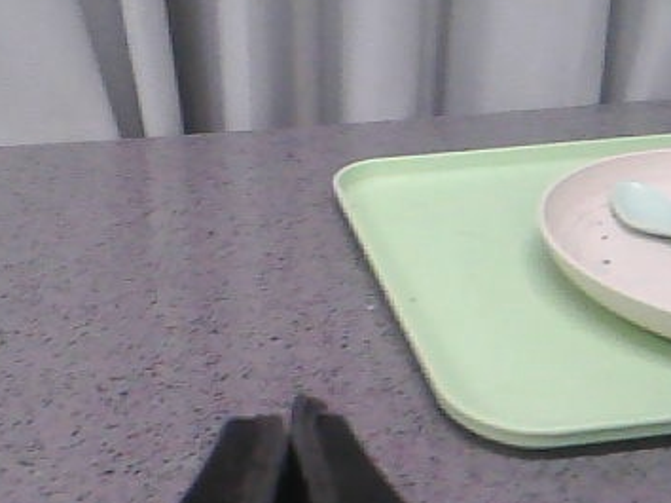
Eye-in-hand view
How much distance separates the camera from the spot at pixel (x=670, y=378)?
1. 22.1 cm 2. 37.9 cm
2
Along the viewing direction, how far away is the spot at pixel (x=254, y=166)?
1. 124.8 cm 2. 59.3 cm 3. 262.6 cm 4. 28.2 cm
2
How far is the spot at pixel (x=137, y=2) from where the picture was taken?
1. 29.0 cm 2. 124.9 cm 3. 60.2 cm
3
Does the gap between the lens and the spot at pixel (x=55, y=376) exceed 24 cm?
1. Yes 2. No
1
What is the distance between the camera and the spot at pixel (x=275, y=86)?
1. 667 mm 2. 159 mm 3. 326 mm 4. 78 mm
1
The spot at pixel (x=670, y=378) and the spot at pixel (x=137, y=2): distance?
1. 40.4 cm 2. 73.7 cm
1
